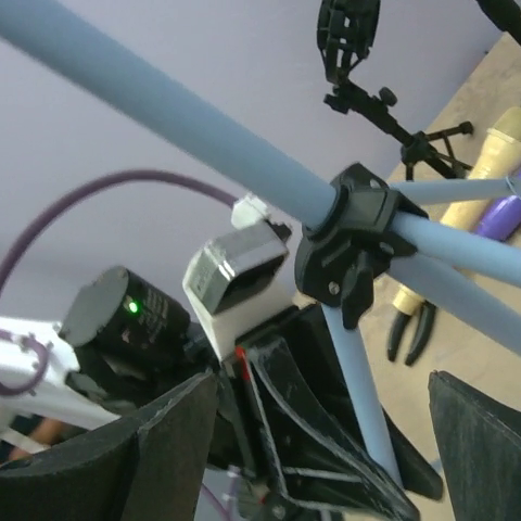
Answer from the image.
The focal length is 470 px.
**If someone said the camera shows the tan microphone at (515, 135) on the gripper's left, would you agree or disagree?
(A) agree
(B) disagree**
B

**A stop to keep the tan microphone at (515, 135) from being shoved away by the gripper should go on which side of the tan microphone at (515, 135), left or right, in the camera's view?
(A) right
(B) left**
A

